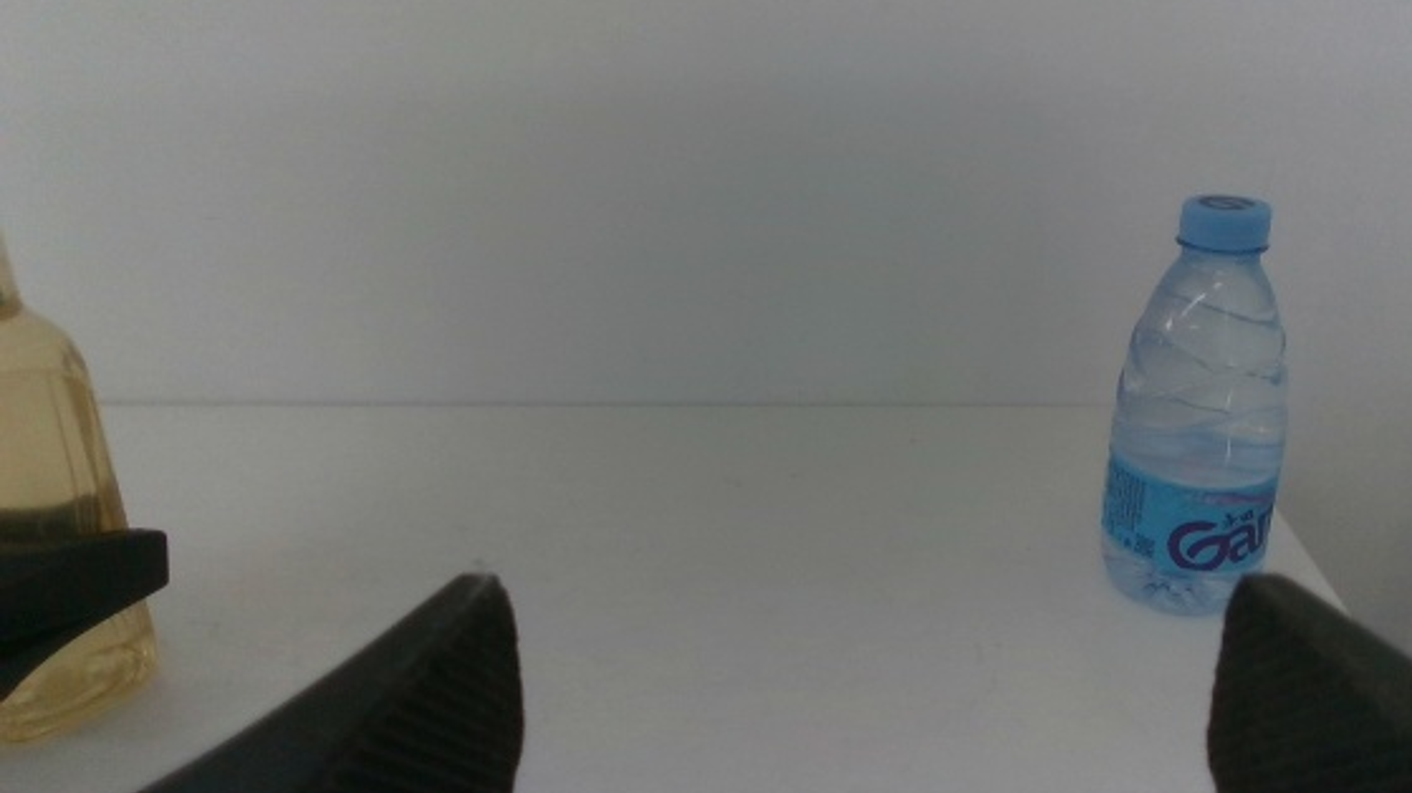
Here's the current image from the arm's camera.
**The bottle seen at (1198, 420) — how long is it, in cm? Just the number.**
16.6

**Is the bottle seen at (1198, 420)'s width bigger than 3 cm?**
yes

